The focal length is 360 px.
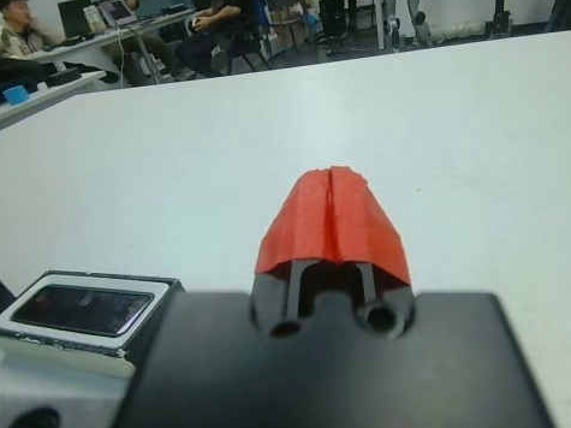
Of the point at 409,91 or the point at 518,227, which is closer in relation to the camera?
the point at 518,227

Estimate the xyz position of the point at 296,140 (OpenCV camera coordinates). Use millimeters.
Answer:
(12, -81, 395)

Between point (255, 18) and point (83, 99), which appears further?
point (255, 18)

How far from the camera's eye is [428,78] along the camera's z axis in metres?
0.461

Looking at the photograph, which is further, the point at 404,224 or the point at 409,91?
the point at 409,91

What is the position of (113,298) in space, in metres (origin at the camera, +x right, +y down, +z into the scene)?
(-0.095, 0.047, 0.213)

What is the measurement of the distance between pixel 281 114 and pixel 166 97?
314mm

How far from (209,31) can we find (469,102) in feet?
7.988

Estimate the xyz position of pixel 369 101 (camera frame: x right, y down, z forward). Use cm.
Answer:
(10.5, -14.1, 43.8)

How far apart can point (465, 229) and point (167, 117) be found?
50.0 centimetres

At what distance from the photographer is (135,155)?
472 millimetres

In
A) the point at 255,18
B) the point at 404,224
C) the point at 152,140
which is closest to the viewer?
the point at 404,224

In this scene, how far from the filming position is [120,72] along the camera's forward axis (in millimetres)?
2843

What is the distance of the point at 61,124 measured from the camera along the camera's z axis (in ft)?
2.325

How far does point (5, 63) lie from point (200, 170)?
1.006 metres

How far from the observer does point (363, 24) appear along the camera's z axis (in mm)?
2982

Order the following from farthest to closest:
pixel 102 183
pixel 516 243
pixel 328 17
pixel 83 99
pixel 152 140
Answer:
pixel 328 17 > pixel 83 99 > pixel 152 140 > pixel 102 183 > pixel 516 243

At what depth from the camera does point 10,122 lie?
92.2cm

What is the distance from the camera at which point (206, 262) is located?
250mm

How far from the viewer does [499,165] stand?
258 mm

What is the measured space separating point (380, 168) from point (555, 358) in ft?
0.643

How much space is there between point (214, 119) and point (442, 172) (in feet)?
1.154

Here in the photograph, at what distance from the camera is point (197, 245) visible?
0.883 ft
